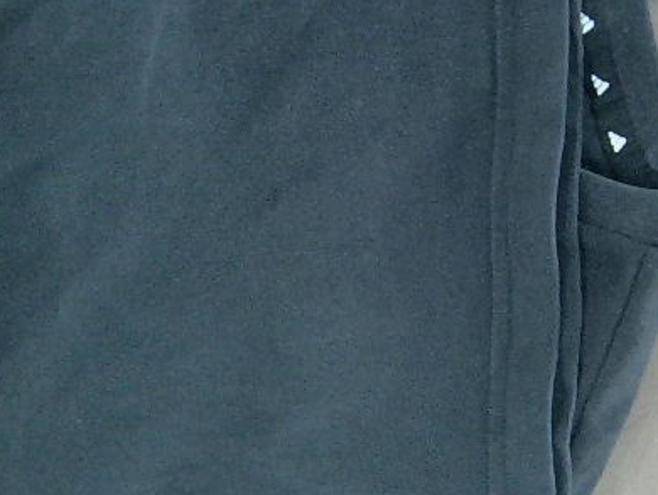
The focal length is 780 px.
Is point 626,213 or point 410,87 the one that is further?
point 410,87

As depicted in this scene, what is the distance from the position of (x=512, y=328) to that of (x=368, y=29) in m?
0.105

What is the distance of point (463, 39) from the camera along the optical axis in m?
0.237

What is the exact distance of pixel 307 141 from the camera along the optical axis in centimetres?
25.3

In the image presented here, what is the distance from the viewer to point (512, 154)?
238 millimetres

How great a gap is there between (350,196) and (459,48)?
0.191 feet

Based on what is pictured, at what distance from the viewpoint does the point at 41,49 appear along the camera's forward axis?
0.292 meters

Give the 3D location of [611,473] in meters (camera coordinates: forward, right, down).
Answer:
(0.242, 0.090, 0.072)

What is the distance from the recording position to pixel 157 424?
28.7 cm

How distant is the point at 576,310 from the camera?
0.232m

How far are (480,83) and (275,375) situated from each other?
0.118 m

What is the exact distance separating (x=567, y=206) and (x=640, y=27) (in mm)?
57

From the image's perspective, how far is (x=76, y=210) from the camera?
11.49 inches

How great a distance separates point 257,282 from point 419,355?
0.060 meters

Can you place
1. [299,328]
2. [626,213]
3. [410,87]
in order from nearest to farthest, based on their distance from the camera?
1. [626,213]
2. [410,87]
3. [299,328]

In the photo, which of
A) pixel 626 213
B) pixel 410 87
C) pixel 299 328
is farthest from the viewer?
pixel 299 328

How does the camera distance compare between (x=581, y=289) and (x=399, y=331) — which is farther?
(x=399, y=331)

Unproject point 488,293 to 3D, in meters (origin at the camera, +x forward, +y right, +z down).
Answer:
(0.245, 0.051, 0.015)

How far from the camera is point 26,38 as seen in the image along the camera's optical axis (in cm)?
29.4

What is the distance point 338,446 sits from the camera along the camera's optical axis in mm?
265

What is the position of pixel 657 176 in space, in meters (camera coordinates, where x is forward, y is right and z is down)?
(0.223, 0.098, -0.021)

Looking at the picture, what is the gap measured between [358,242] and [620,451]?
10.7cm

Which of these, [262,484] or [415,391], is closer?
[415,391]
